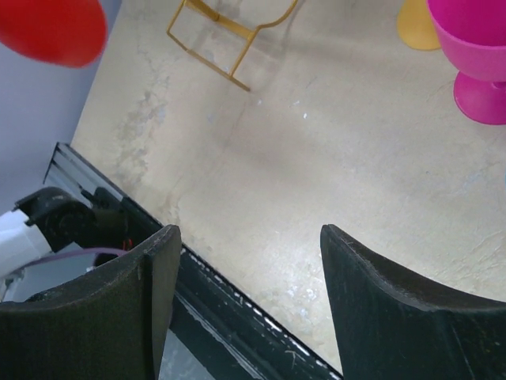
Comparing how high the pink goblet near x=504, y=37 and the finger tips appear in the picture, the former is higher.
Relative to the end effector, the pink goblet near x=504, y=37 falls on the right.
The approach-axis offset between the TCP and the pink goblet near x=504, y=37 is 15.8 cm.
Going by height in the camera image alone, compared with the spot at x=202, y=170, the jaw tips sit lower.
